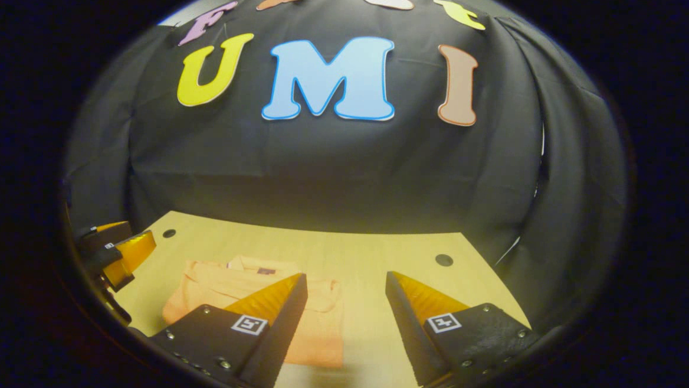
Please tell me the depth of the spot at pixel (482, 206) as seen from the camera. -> 0.514 metres.
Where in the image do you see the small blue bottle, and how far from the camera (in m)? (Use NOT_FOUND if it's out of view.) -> NOT_FOUND
